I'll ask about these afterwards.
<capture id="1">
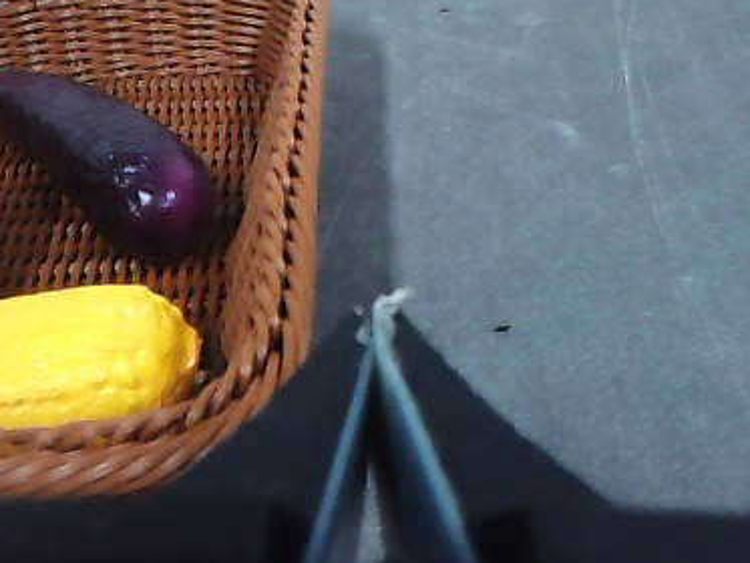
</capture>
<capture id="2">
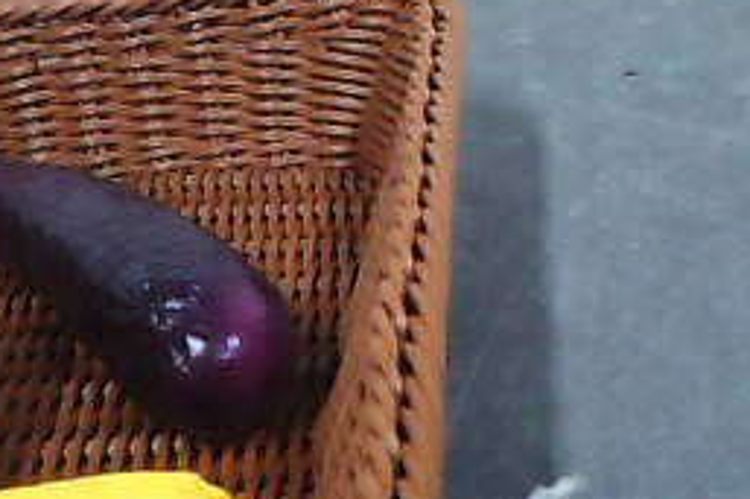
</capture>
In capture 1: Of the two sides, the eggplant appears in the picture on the left.
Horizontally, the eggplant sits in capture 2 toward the left.
